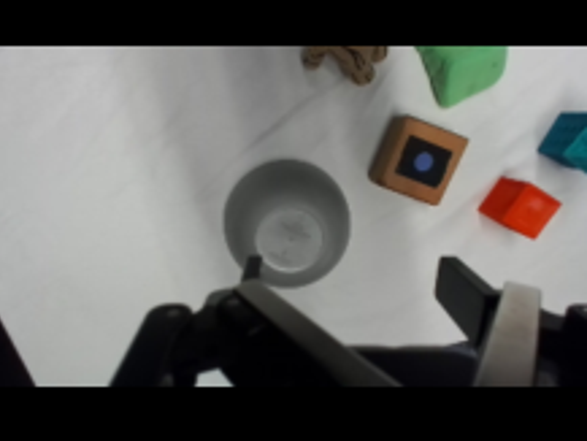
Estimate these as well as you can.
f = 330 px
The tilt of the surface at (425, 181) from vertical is 89°.
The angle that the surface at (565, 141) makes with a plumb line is 2°.
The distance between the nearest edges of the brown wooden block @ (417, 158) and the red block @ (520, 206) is 0.078 m.
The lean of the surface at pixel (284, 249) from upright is 88°.
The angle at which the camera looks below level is 74°.
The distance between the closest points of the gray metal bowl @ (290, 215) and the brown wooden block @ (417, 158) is 0.045 m.
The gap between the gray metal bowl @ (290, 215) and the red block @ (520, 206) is 0.186 m.
